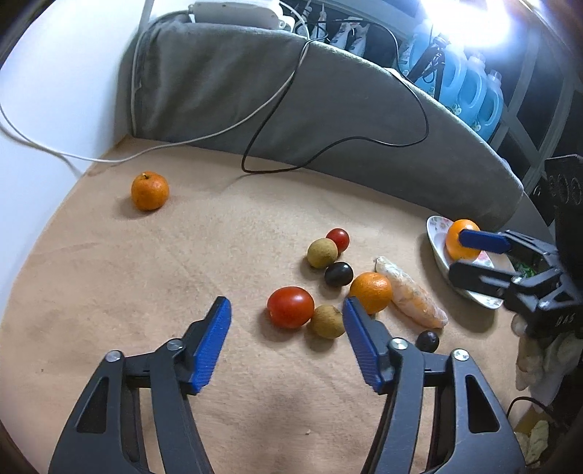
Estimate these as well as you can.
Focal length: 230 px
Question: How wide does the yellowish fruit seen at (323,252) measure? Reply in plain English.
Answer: The width of the yellowish fruit seen at (323,252) is 0.029 m.

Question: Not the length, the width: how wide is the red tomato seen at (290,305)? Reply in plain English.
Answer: Width-wise, the red tomato seen at (290,305) comes in at 0.032 m.

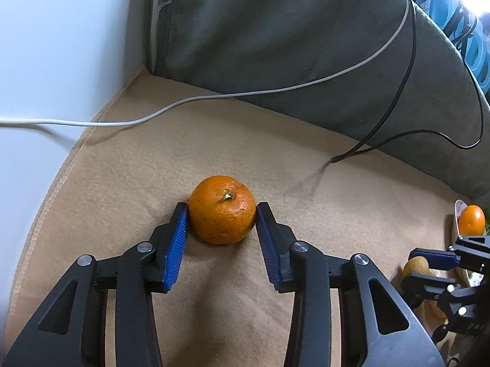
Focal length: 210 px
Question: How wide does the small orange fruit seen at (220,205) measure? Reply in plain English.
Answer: The width of the small orange fruit seen at (220,205) is 0.037 m.

